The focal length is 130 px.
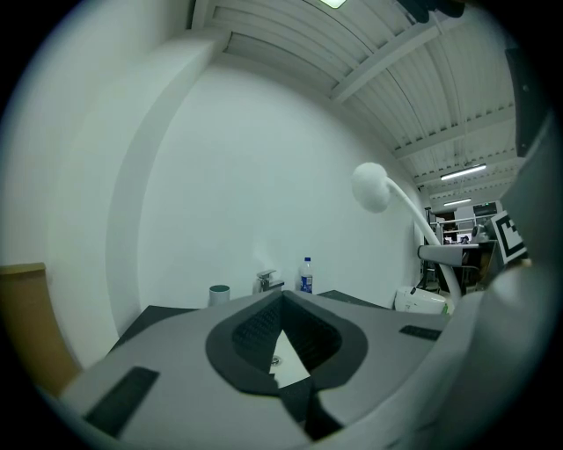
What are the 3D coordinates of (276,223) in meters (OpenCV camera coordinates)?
(-0.033, -0.006, 0.720)

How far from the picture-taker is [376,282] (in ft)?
3.953

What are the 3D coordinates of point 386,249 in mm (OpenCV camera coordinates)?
(1246, 294, 1341)

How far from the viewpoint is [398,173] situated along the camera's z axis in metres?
1.886

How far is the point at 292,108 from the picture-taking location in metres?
0.849

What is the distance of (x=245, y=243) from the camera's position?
636 mm

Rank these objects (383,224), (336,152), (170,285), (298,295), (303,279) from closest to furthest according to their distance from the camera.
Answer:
(298,295) < (170,285) < (303,279) < (336,152) < (383,224)

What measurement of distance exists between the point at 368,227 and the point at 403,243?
1.271 meters

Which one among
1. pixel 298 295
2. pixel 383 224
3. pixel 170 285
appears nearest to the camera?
pixel 298 295

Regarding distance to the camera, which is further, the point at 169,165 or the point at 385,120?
the point at 385,120

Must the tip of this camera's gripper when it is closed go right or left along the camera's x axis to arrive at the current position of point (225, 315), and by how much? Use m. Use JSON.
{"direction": "left", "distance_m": 0.040}

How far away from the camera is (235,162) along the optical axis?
63.6 centimetres

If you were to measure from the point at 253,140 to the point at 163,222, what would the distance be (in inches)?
25.35

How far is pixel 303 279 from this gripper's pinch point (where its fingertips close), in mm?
671

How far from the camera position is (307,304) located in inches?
3.11

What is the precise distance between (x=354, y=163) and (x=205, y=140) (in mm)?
1249

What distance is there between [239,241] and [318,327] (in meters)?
0.607

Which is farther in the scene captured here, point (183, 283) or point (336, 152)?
point (336, 152)

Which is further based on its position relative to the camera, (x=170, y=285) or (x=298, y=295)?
(x=170, y=285)

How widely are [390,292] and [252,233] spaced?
1.995 m

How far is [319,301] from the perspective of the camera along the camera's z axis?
80 mm

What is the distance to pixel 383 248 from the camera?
1.302 metres

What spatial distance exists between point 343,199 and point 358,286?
0.777 m

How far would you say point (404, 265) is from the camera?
5.558 feet

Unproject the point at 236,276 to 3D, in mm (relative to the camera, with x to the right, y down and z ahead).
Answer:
(-226, 252, 602)

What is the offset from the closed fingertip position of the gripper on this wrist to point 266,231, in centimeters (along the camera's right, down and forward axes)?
(-9.5, -1.7, 57.9)

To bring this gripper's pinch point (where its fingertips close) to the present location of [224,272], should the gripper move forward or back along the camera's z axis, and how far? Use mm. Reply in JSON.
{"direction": "forward", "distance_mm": 470}
